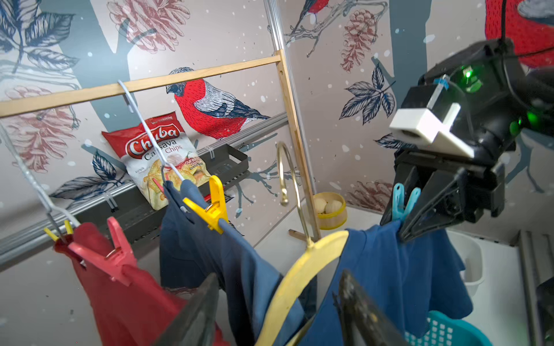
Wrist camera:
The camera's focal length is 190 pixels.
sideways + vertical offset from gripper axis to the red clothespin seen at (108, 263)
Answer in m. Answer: Aligning the claw with the red clothespin seen at (108, 263) in the gripper's frame takes 0.123 m to the left and 0.034 m down.
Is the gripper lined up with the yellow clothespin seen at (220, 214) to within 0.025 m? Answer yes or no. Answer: No
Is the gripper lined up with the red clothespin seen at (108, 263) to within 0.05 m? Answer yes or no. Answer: No
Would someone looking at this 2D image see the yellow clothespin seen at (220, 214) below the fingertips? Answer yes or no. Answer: No.
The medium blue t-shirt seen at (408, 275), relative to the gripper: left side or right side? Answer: That's right.
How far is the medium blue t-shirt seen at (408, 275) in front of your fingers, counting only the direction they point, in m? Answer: Close to 0.092 m.
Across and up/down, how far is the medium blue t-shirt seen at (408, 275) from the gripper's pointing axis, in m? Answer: Go 0.160 m to the right and 0.125 m down.
